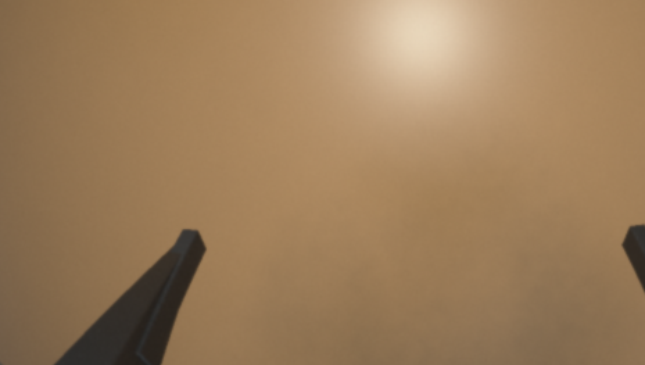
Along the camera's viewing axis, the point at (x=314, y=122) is two hundred twenty-four millimetres out.
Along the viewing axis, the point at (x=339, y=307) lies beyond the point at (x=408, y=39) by thirty-seven millimetres.
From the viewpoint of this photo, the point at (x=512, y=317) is two hundred twelve millimetres away.
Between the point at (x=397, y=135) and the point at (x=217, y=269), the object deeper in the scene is the point at (x=217, y=269).
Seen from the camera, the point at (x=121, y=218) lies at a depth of two hundred seventy-six millimetres.
